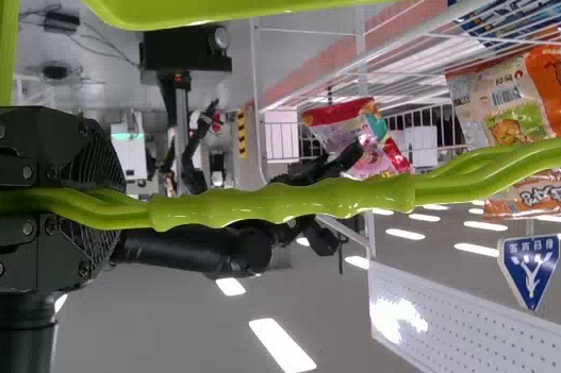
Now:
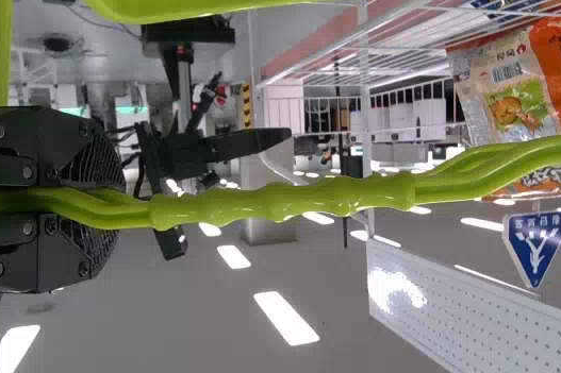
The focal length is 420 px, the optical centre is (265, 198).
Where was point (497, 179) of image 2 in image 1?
moved
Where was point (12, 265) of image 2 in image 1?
on the gripper
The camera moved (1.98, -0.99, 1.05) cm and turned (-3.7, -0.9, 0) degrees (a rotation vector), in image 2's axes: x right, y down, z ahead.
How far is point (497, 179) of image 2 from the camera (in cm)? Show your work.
Match in image 1: it moved, so can't triangulate
Estimated depth ~ 15.0 cm
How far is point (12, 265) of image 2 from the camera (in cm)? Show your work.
Match in image 1: it moves with the camera, so can't triangulate
Estimated depth ~ 13.2 cm
